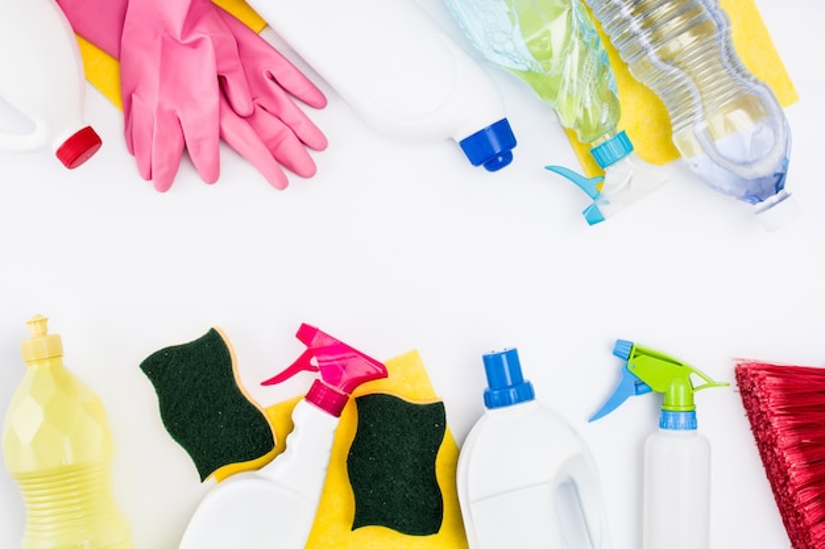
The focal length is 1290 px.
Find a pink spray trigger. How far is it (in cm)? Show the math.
Position in the image: (331, 369)
Edges: (297, 360), (385, 377)
Apparent size = √((385 − 297)² + (377 − 360)²) = 90 px
True size ≈ 7.3 cm
Depth = focal length × true size / apparent size = 1290 × 7.3 / 90 = 104.6 cm
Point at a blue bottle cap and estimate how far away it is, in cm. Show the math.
Position in the image: (490, 146)
Edges: (467, 157), (513, 134)
Apparent size = √((513 − 467)² + (157 − 134)²) = 51 px
True size ≈ 4.2 cm
Depth = focal length × true size / apparent size = 1290 × 4.2 / 51 = 106.2 cm
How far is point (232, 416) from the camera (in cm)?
106.1
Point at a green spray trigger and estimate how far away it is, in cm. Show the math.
Position in the image: (655, 379)
Edges: (622, 375), (726, 386)
Apparent size = √((726 − 622)² + (386 − 375)²) = 105 px
True size ≈ 9.0 cm
Depth = focal length × true size / apparent size = 1290 × 9.0 / 105 = 110.6 cm
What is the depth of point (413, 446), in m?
1.077
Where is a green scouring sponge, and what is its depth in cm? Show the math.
Position in the image: (208, 406)
Edges: (173, 346), (247, 468)
Apparent size = √((247 − 173)² + (468 − 346)²) = 143 px
True size ≈ 11.6 cm
Depth = focal length × true size / apparent size = 1290 × 11.6 / 143 = 104.6 cm
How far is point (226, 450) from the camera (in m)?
1.058
